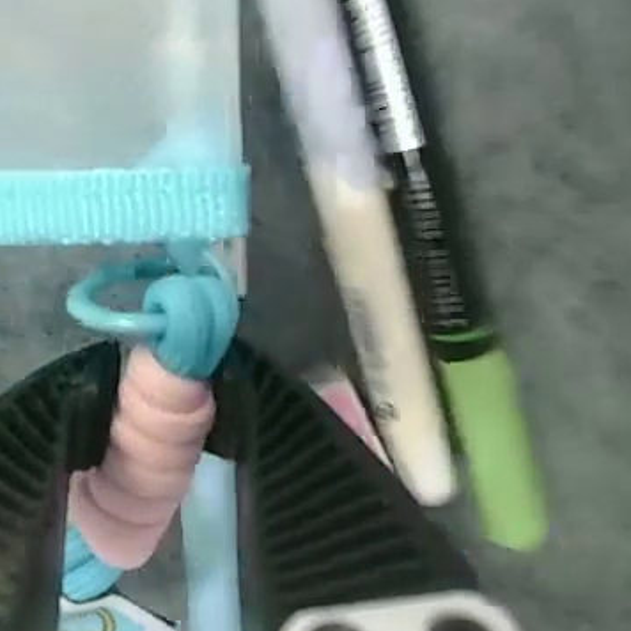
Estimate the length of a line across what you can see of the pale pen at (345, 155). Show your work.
Physical span: about 1.4 cm
Endpoints: (304, 167), (374, 148)
Span in the image = sqrt((374 - 304)^2 + (167 - 148)^2) = 73 px
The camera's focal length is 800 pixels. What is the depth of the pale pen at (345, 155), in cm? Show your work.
Distance = focal length * physical span / span in the image = 800 * 1.4 / 73 = 15.3 cm
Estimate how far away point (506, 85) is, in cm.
14.9
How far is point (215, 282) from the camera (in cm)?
12.8
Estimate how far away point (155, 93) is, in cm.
14.7
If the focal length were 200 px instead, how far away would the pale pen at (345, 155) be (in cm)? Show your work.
Distance = focal length * physical span / span in the image = 200 * 1.4 / 73 = 3.8 cm
